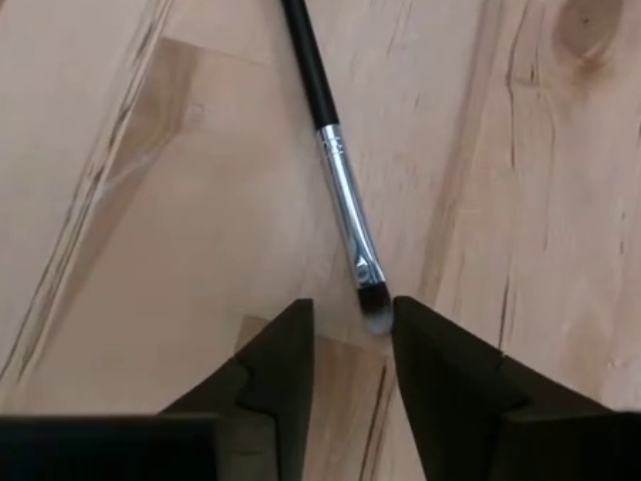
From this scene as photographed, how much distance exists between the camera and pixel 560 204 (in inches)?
4.66

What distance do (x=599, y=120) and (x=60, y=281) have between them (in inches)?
5.70

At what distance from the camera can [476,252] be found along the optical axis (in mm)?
116

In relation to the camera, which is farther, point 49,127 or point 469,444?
point 49,127

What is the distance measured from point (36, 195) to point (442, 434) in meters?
0.109

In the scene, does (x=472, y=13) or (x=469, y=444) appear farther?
(x=472, y=13)

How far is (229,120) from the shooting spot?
0.119 meters

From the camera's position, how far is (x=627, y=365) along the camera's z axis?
0.113 m

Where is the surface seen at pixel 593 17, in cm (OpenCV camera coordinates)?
(7.6, -6.2, 12.7)

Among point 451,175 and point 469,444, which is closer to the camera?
point 469,444

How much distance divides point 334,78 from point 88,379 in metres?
0.097

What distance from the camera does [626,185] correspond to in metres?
0.120

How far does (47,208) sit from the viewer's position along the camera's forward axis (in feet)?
0.373

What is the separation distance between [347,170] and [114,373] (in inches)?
2.95

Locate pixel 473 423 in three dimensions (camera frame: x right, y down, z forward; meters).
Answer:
(0.021, 0.025, 0.064)

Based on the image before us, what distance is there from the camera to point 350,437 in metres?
0.108

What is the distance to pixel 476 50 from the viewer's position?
124 millimetres

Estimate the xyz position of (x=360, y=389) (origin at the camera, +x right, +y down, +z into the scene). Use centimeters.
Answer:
(0.9, 3.5, 11.0)

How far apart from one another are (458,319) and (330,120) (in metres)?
0.059

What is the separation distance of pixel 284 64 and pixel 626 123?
0.093m

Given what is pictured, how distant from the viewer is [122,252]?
11.3 centimetres
